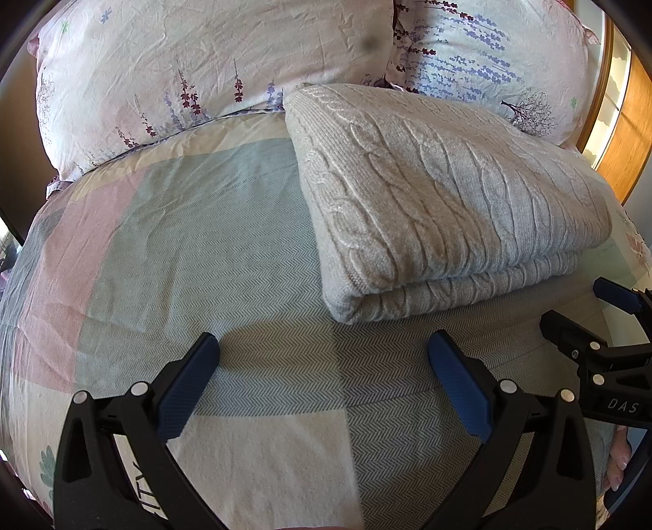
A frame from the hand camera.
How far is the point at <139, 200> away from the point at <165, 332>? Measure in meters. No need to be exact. about 0.13 m
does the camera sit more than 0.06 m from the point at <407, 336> yes
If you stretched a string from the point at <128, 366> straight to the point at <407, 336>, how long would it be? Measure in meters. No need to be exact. about 0.15 m
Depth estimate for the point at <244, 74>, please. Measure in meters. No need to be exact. about 0.20 m
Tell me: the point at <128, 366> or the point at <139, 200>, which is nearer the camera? the point at <128, 366>
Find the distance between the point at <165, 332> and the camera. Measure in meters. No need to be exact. about 0.11 m
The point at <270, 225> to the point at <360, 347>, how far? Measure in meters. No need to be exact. about 0.09 m
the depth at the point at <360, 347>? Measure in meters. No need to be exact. about 0.11 m
